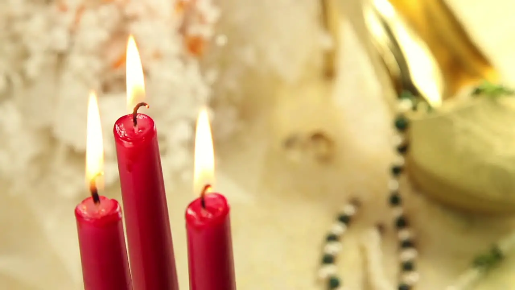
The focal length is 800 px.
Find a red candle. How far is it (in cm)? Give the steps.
Position in the image: (144, 189)
Edges: (130, 38), (154, 288)
Span in pixels = √((154 − 130)² + (288 − 38)²) = 251 px
True span ≈ 12.2 cm
Distance from the camera = focal length × true span ÷ span in pixels = 800 × 12.2 ÷ 251 = 38.9 cm
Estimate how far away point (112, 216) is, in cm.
36.6
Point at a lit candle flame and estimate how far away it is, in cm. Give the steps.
Position in the image: (94, 143)
Edges: (93, 91), (97, 185)
Span in pixels = √((97 − 93)² + (185 − 91)²) = 94 px
True span ≈ 4.6 cm
Distance from the camera = focal length × true span ÷ span in pixels = 800 × 4.6 ÷ 94 = 39.1 cm
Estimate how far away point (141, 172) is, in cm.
38.1
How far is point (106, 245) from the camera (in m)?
0.369
